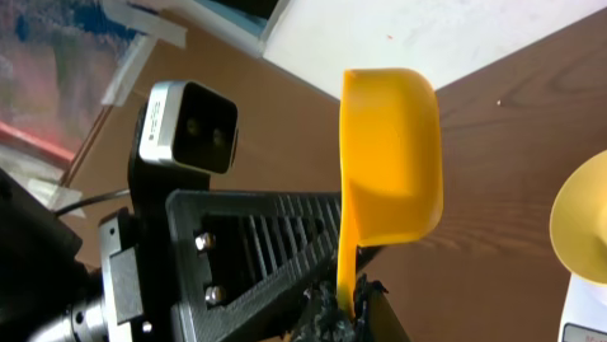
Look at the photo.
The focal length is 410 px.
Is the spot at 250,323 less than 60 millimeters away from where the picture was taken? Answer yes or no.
No
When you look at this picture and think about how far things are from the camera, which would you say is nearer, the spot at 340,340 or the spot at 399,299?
The spot at 340,340
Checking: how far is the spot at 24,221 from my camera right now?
202 millimeters
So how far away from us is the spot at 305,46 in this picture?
938 millimeters
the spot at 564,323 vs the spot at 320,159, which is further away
The spot at 320,159
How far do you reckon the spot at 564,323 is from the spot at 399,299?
313 millimeters
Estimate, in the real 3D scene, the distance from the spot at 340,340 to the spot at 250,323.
82 millimeters
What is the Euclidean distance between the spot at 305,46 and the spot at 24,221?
809 millimeters
